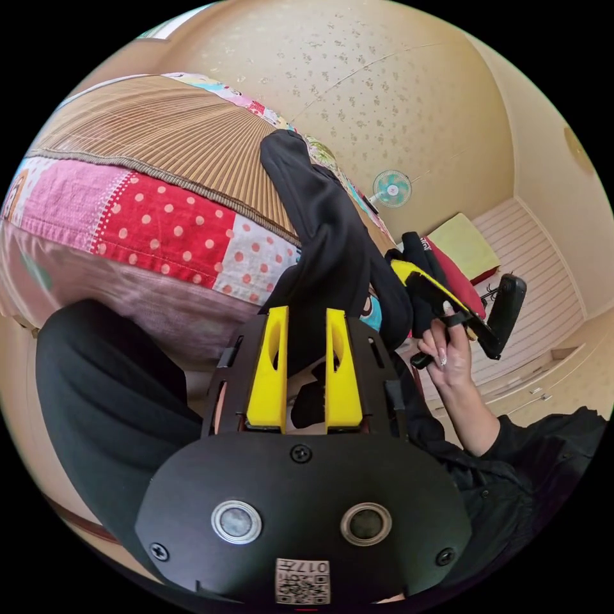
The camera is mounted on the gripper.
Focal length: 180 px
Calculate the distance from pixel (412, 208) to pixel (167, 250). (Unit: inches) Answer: about 115.4 inches
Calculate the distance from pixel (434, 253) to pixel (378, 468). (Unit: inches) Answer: about 38.9 inches
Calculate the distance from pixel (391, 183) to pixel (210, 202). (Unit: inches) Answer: about 85.4 inches
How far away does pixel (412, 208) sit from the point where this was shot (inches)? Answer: about 82.6 inches
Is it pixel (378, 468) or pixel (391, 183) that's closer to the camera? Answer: pixel (378, 468)
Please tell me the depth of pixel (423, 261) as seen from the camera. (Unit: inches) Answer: about 28.8 inches
